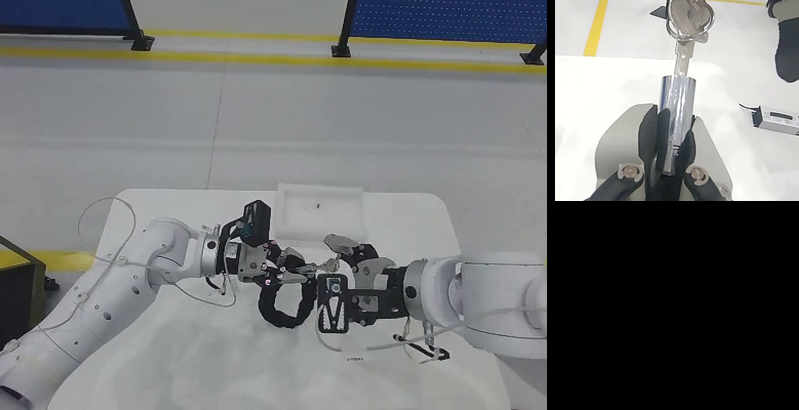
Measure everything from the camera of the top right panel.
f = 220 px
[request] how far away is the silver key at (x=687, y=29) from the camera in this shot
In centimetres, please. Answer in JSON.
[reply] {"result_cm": 12.9}
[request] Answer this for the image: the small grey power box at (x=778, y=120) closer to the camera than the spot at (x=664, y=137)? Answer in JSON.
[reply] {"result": false}
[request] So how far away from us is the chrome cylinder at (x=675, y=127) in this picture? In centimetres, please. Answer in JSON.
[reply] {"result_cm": 11.0}
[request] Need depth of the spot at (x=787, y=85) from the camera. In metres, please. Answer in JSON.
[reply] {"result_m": 1.842}
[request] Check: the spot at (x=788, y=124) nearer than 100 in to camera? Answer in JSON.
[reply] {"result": true}
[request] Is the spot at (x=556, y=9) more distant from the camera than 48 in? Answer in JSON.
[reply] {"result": true}
